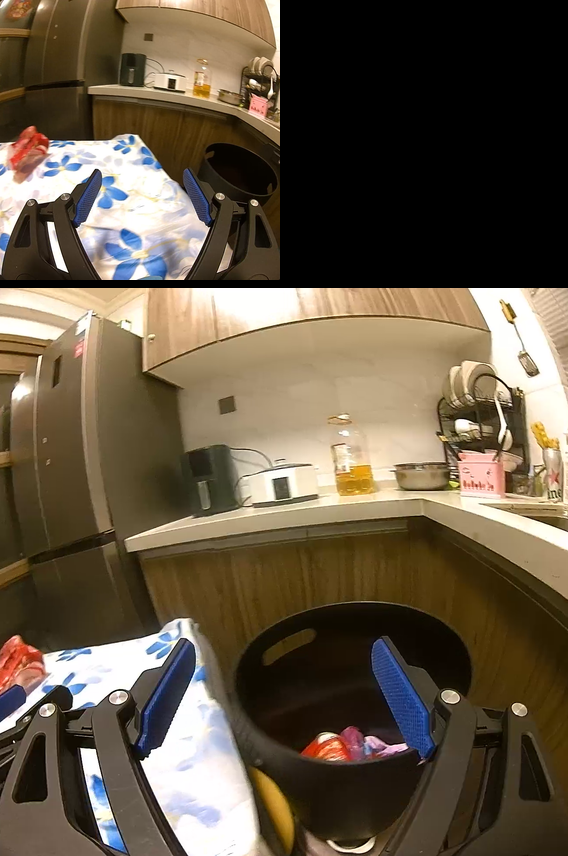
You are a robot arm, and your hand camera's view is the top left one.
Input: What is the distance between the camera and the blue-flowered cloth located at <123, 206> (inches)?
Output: That's 8.5 in.
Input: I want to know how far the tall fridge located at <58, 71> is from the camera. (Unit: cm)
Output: It's 65.8 cm away.
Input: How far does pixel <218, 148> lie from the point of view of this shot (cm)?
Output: I'd say 34.4 cm.
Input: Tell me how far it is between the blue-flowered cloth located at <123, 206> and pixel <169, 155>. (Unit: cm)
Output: 72.4 cm or so.
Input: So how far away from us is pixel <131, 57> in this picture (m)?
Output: Looks like 0.964 m.
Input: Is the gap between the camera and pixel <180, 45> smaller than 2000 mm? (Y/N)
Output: Y.
